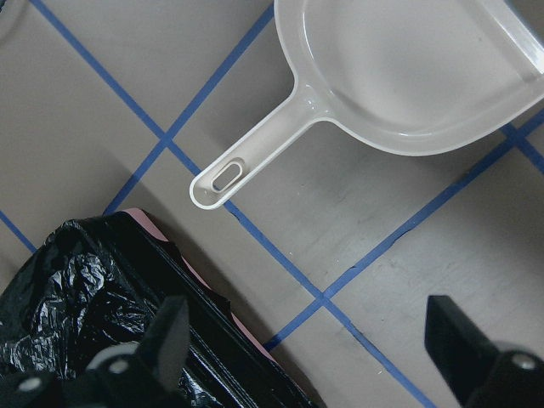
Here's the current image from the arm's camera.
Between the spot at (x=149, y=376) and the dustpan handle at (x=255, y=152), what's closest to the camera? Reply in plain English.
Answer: Looking at the spot at (x=149, y=376) and the dustpan handle at (x=255, y=152), what sits nearer the lens is the spot at (x=149, y=376).
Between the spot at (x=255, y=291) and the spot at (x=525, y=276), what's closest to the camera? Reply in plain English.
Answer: Looking at the spot at (x=255, y=291) and the spot at (x=525, y=276), what sits nearer the lens is the spot at (x=525, y=276).
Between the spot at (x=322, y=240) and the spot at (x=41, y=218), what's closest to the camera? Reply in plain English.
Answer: Looking at the spot at (x=322, y=240) and the spot at (x=41, y=218), what sits nearer the lens is the spot at (x=322, y=240).
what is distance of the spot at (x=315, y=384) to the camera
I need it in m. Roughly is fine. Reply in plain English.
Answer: Looking through the camera, the spot at (x=315, y=384) is about 0.45m away.
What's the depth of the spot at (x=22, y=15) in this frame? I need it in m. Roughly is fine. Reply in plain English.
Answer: From where the picture was taken, the spot at (x=22, y=15) is about 0.43m away.
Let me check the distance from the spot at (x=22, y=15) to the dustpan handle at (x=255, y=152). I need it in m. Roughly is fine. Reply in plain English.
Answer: The estimated distance from the dustpan handle at (x=255, y=152) to the spot at (x=22, y=15) is 0.33m.
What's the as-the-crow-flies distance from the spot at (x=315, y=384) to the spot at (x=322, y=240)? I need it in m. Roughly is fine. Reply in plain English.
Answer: Going straight from the spot at (x=315, y=384) to the spot at (x=322, y=240) covers 0.17m.
